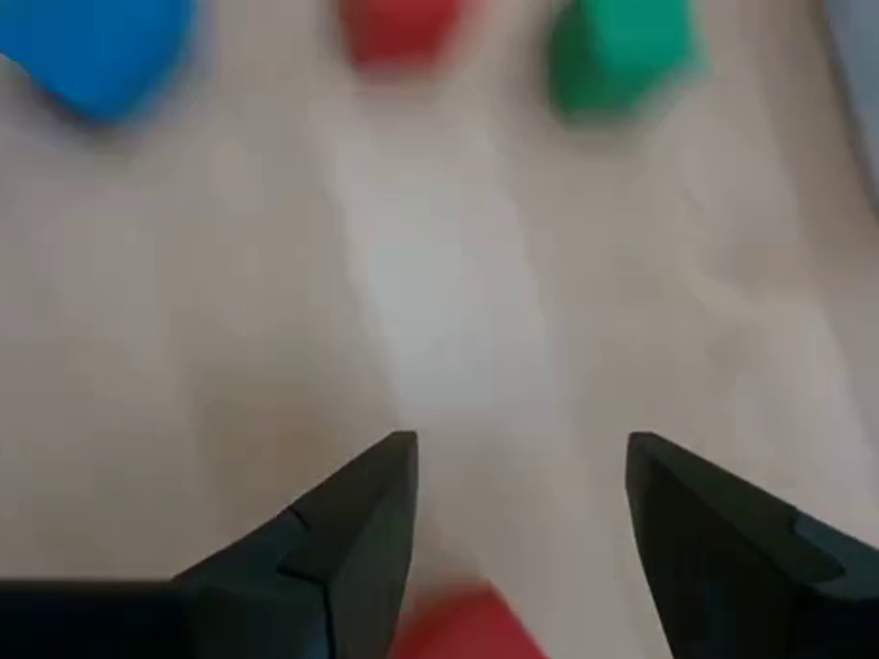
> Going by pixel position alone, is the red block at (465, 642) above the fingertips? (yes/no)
No.
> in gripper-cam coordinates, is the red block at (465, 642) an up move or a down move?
Go down to aim at the red block at (465, 642).
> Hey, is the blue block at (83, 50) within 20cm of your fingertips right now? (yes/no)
Yes
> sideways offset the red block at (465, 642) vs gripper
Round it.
Maybe 1cm left.
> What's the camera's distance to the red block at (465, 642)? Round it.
About 14cm.
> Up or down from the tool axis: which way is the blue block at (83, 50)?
In the gripper's own frame, pointing straight at the blue block at (83, 50) requires the gripper to move up.
